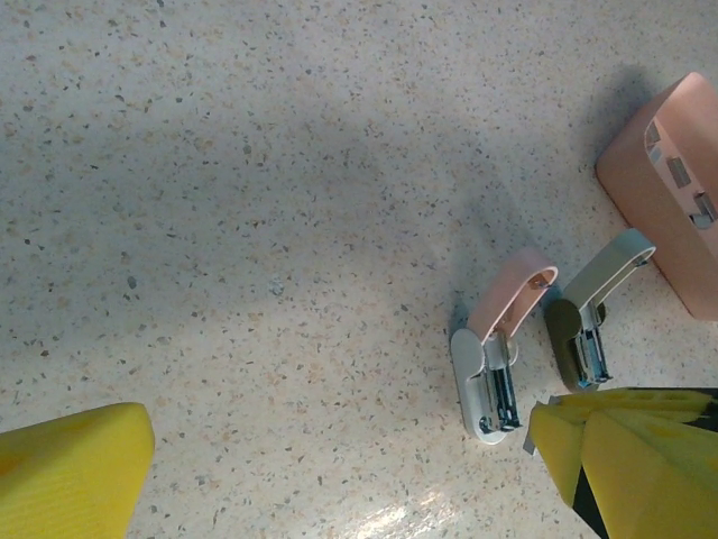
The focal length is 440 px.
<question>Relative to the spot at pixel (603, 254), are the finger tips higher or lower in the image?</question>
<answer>lower</answer>
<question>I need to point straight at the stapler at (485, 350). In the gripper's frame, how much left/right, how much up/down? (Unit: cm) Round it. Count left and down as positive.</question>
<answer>[-6, 7]</answer>
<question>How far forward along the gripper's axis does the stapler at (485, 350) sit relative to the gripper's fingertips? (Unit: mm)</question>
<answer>122</answer>
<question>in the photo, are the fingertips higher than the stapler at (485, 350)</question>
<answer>no</answer>
